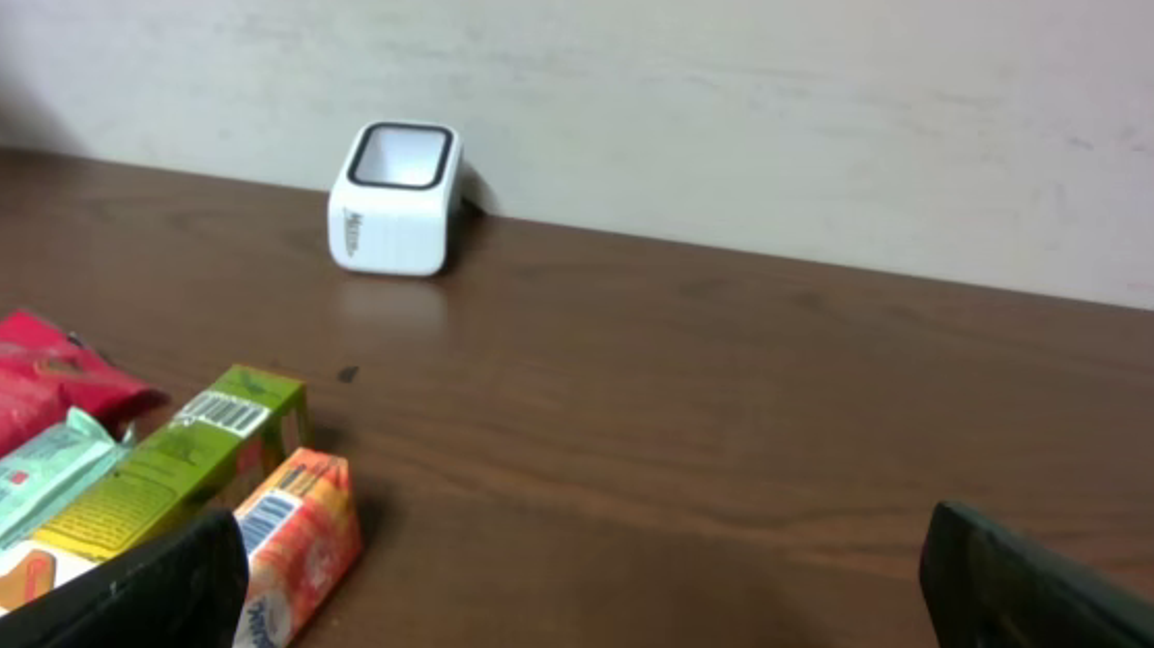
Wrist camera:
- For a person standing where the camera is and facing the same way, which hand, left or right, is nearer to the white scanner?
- left
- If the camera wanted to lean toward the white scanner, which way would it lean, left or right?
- left
